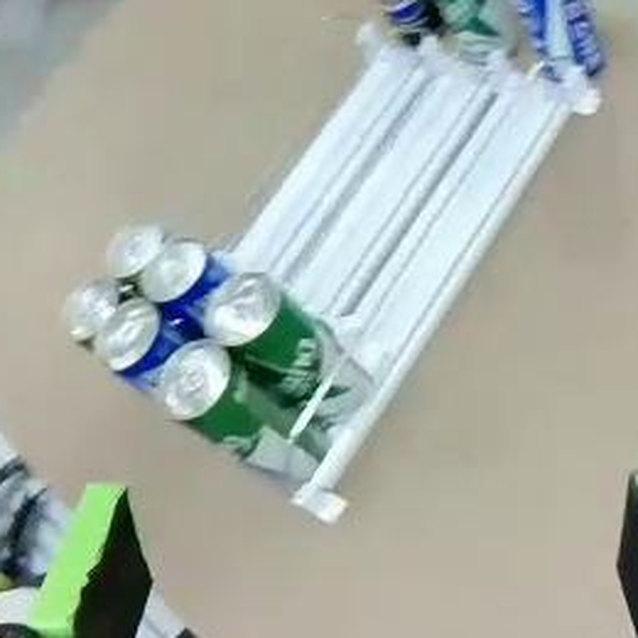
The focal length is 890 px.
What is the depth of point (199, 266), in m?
0.577
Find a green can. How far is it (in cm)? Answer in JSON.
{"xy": [283, 342], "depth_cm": 53.7}
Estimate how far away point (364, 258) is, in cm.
69.9
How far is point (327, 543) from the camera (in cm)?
58.2
